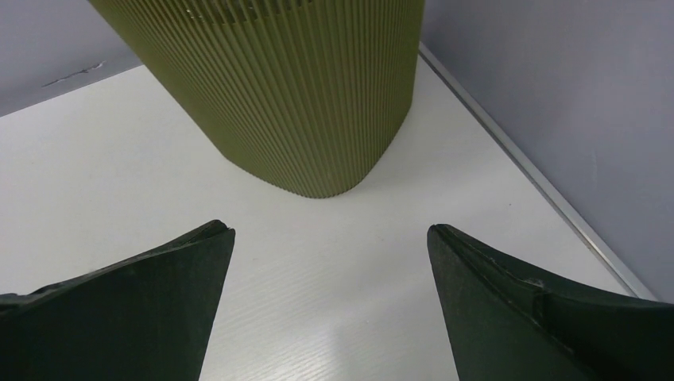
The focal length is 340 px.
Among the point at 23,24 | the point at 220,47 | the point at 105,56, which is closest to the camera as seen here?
the point at 220,47

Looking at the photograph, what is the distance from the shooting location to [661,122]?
0.786 ft

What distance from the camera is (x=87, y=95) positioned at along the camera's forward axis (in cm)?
48.5

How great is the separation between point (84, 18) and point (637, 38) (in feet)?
2.04

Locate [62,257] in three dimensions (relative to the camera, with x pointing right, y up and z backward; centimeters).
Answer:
(-27.7, -7.0, -34.5)

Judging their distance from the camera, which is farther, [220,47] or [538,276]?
[220,47]

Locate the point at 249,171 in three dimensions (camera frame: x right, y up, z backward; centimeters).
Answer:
(-8.7, 1.9, -35.4)

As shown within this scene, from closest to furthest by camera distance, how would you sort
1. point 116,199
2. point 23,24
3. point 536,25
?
1. point 536,25
2. point 116,199
3. point 23,24

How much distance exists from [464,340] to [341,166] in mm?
205

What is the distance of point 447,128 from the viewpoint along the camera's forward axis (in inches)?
14.15

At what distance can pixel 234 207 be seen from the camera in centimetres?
34.7

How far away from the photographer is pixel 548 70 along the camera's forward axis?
0.31m

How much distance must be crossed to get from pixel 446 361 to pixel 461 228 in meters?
0.11

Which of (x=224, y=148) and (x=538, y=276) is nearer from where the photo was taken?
(x=538, y=276)

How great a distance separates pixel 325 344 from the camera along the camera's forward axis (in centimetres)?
26.7

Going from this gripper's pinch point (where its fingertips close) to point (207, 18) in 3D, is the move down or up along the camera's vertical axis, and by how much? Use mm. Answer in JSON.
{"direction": "up", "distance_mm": 104}

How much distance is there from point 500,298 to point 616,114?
27.0 cm

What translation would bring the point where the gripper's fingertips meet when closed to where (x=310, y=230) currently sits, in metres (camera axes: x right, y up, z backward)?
(-0.020, -0.021, -0.172)

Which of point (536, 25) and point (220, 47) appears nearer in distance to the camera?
point (220, 47)

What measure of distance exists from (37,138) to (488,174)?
0.56 metres

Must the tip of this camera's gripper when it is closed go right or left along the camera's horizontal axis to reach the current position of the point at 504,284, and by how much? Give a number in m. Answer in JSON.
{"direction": "right", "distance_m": 0.045}

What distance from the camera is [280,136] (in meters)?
0.26

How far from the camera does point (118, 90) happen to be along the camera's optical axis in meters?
0.48

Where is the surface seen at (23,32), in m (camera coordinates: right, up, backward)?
(-0.422, 0.213, -0.462)

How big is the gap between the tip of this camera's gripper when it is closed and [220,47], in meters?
0.12

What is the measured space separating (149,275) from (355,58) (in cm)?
17.7

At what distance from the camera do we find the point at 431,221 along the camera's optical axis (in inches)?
12.12
